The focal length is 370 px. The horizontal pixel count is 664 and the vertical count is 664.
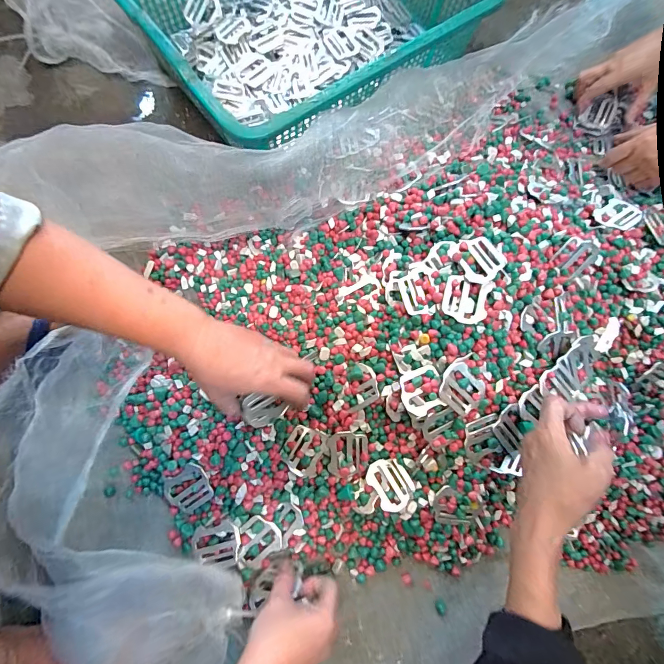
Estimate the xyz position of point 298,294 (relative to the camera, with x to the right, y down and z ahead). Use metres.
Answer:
(-0.044, -0.049, 0.484)

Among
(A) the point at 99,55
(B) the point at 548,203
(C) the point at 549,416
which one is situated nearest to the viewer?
(C) the point at 549,416

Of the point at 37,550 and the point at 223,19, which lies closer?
the point at 37,550

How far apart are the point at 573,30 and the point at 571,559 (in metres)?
0.767

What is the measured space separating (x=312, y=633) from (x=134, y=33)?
0.881 metres

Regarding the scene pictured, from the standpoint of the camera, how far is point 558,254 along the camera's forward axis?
45.5 centimetres

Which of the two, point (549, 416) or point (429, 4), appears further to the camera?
point (429, 4)

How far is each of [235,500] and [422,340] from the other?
28.9 centimetres

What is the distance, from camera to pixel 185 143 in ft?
1.470

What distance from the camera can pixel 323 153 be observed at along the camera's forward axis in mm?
541

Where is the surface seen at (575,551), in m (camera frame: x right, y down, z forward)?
(0.297, 0.269, 0.451)

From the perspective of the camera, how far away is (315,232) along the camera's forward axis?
51.2 cm

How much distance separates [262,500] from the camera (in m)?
0.440

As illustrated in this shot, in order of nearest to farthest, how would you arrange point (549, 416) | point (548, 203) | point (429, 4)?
point (549, 416) → point (548, 203) → point (429, 4)

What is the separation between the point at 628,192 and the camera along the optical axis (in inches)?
22.47

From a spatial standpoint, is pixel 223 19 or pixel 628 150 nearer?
pixel 628 150

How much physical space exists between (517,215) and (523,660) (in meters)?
0.432

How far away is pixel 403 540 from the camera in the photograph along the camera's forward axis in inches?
17.47

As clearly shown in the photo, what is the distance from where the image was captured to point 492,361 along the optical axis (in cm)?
43.2

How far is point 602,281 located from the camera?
0.472 metres

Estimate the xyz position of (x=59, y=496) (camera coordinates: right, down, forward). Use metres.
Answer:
(-0.293, 0.177, 0.396)

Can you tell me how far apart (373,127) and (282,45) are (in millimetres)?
212

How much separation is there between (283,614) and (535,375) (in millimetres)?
376
